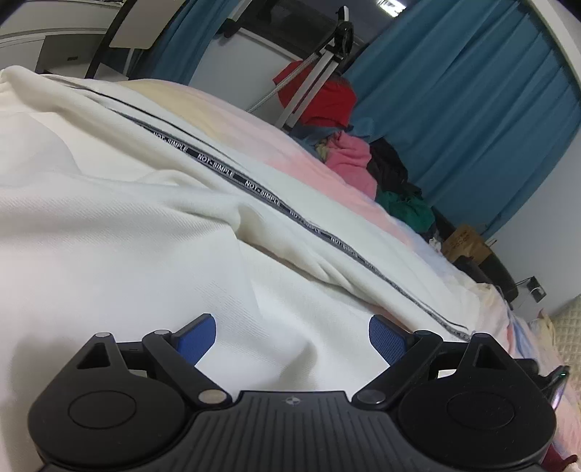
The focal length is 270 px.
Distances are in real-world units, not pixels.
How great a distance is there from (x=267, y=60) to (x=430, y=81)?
0.992m

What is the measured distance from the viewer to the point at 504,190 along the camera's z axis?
160.1 centimetres

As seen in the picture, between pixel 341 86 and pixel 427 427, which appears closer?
pixel 427 427

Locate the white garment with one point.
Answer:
(120,232)

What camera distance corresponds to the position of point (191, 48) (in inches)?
45.72

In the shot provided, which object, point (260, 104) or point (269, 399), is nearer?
point (269, 399)

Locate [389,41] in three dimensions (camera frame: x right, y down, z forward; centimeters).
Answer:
(56.1, -119.8, 110.2)

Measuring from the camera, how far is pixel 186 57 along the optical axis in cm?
119.3

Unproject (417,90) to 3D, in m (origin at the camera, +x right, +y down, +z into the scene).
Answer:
(0.772, -0.998, 1.299)

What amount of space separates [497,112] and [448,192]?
73.7cm

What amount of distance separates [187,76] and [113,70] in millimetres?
468

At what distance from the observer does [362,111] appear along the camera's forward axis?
1.405 meters

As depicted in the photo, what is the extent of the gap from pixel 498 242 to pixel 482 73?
4.557ft

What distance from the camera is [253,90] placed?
1407mm

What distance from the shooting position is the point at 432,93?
1297 millimetres

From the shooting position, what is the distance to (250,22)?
47.37 inches

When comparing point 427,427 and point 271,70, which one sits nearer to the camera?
point 427,427

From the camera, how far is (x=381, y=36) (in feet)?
3.673
